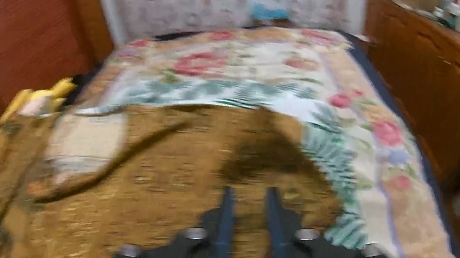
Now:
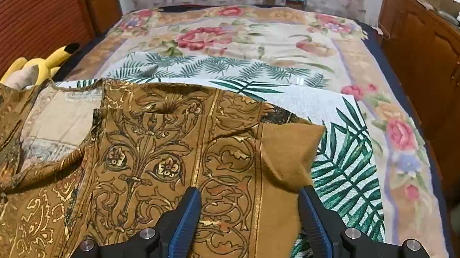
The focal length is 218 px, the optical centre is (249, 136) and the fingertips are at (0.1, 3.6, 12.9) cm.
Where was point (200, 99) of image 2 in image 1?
[212, 116]
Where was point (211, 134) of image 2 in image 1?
[225, 145]
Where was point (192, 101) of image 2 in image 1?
[206, 118]
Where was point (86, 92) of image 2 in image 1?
[111, 116]
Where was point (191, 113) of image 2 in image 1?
[206, 127]
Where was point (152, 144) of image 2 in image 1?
[172, 157]
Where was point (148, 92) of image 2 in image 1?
[166, 113]
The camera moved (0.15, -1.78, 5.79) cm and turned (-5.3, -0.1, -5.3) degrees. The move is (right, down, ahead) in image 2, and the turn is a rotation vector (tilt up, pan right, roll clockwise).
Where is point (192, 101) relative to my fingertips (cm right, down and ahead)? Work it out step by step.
Match in image 1: (206, 118)
Lens distortion: too large to triangulate
Depth ≈ 16.8 cm
Right of the camera = (x - centre x) · depth / focal length = (192 - 249) · 16.8 / 218 = -4.4 cm
Down from the camera = (y - centre y) · depth / focal length = (101 - 136) · 16.8 / 218 = -2.7 cm
Offset = (right, down, depth) - fingertips = (-4.4, -2.7, 16.8) - (0.1, 3.6, 12.9) = (-4.5, -6.3, 3.9) cm
Between the fingers? no
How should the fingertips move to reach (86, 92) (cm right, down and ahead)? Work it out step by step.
Match in image 1: (111, 116)
Lens distortion: too large to triangulate
Depth ≈ 19.8 cm
Right of the camera ≈ -19.0 cm
Down from the camera ≈ -5.2 cm
Offset = (right, down, depth) - fingertips = (-19.0, -5.2, 19.8) - (0.1, 3.6, 12.9) = (-19.1, -8.8, 6.9) cm
Between the fingers? no
